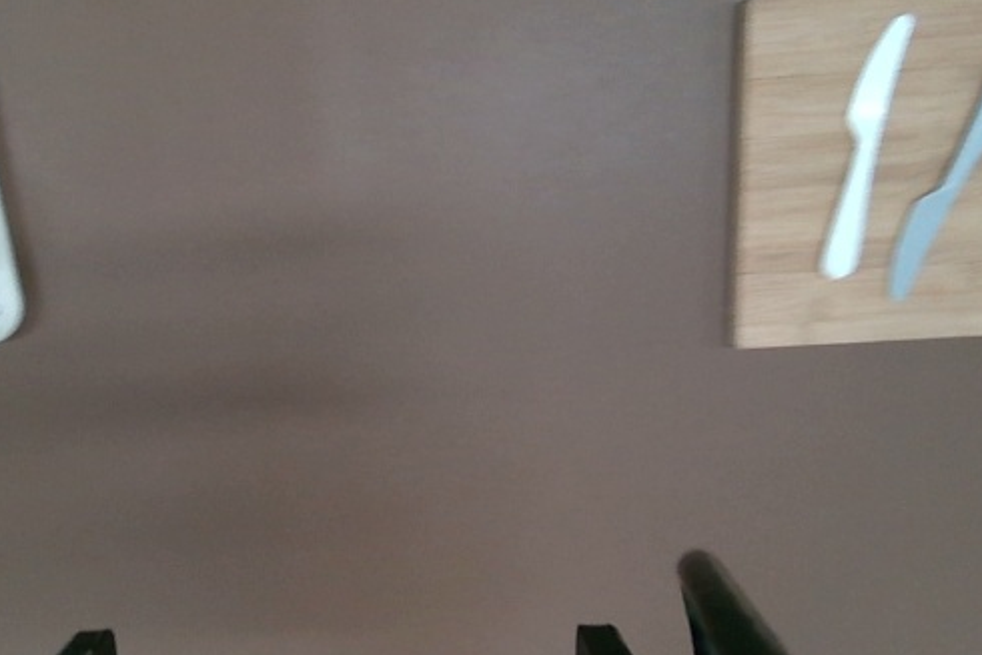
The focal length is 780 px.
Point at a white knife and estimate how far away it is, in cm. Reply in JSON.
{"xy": [876, 83], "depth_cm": 50.9}
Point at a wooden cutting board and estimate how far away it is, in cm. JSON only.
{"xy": [804, 43], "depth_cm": 50.6}
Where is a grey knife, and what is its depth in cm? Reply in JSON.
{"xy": [920, 221], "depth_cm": 53.1}
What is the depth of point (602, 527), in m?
0.612
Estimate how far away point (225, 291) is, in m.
0.577
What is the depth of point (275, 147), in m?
0.550
